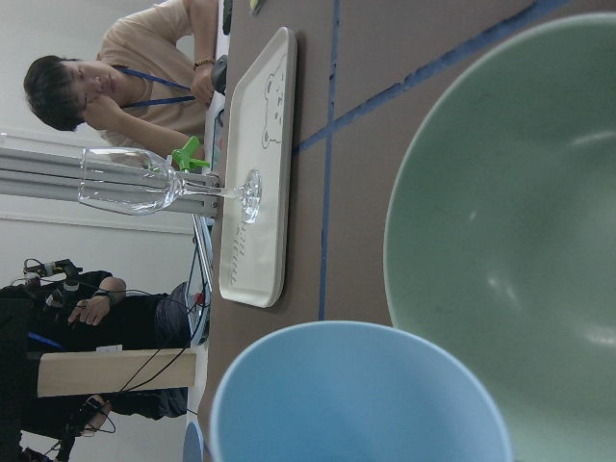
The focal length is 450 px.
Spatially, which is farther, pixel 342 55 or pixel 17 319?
pixel 17 319

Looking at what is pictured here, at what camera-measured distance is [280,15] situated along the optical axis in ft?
1.785

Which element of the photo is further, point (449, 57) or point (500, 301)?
point (449, 57)

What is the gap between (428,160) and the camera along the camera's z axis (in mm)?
189

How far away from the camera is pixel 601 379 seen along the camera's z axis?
15.7 cm

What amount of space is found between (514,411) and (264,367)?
91 millimetres

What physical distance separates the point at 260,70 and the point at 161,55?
1.070 meters

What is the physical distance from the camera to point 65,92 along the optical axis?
49.67 inches

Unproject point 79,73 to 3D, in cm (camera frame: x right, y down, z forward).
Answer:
(-65.5, -45.8, 127.8)

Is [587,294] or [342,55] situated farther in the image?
[342,55]

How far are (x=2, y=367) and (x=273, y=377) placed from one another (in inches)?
48.43

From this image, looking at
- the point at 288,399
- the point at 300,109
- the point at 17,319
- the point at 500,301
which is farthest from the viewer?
the point at 17,319

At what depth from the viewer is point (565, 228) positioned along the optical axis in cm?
17.8

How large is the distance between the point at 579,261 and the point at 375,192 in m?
0.161

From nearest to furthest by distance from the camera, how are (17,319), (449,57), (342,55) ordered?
(449,57) → (342,55) → (17,319)

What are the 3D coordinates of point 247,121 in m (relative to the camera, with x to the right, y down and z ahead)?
(-0.084, -0.155, 0.619)

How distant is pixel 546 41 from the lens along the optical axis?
14.5cm

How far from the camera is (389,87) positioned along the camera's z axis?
312 millimetres

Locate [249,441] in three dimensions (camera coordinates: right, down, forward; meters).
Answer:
(-0.019, 0.068, 0.147)

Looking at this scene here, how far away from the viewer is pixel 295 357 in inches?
6.32

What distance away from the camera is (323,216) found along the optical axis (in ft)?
1.274

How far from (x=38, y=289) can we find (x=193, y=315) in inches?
17.12

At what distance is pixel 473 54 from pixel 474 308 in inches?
5.50
